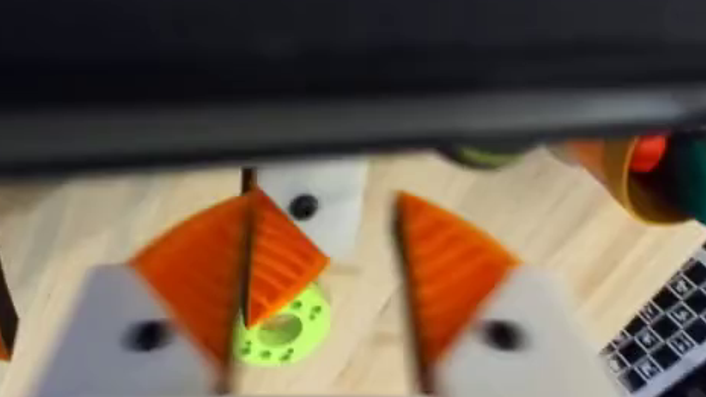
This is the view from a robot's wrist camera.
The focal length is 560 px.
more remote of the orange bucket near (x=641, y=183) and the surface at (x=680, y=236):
surface at (x=680, y=236)
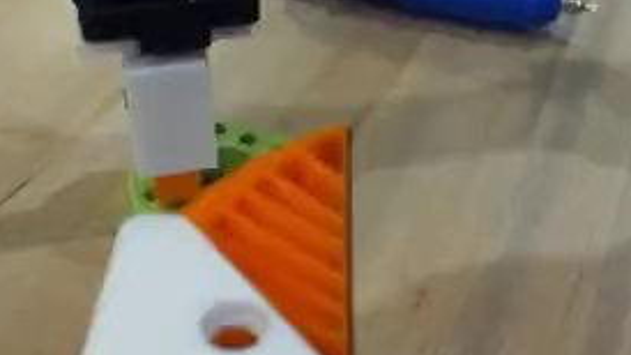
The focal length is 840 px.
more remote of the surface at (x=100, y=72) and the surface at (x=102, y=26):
surface at (x=100, y=72)
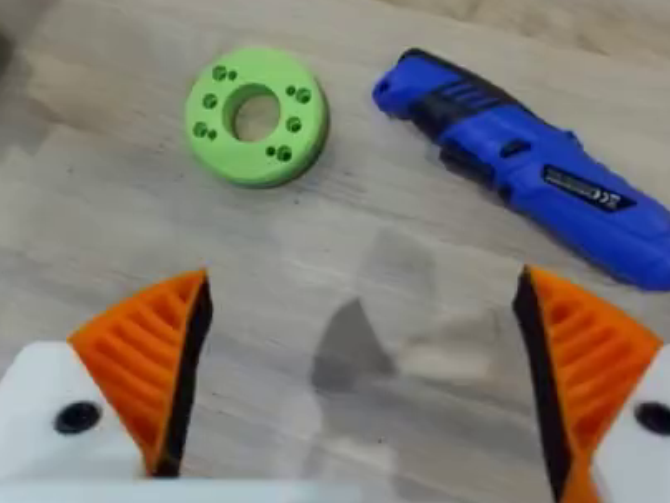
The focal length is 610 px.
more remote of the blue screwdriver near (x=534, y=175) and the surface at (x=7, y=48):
surface at (x=7, y=48)
